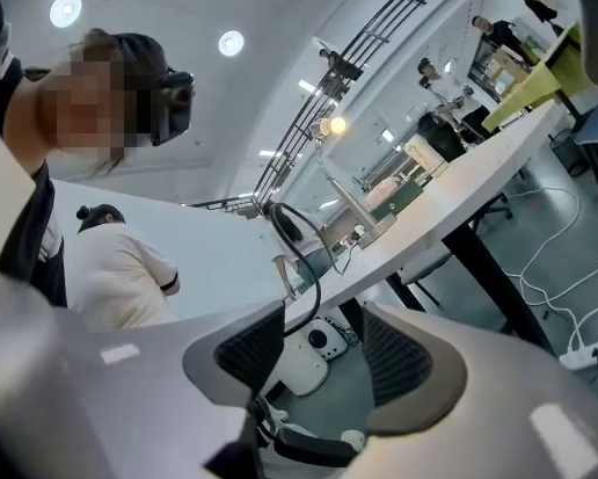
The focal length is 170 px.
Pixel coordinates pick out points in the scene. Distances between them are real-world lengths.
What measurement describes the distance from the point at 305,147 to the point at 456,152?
3.265m

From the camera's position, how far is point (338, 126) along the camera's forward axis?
0.472 metres

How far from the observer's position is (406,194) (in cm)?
53.5

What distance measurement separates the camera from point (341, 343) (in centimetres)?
142.7

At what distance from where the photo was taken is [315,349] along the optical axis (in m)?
1.453

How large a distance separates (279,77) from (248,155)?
8.948 ft

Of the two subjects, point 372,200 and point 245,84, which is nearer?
point 372,200

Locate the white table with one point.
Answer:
(483, 171)

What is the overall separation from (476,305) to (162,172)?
685.1 centimetres

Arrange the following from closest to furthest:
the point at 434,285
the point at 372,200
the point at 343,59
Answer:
the point at 372,200 → the point at 434,285 → the point at 343,59

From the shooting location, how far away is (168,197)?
212.48 inches

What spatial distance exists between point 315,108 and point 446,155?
331.7 centimetres

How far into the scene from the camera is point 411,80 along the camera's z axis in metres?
2.130

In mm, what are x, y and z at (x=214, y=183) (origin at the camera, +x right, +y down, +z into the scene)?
(-3094, -1946, 5954)

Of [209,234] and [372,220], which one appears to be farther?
[209,234]

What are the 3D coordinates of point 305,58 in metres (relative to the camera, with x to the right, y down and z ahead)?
(0.009, -4.678, 3.188)

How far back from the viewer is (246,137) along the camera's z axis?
484.1cm

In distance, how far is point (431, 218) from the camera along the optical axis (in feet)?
0.542
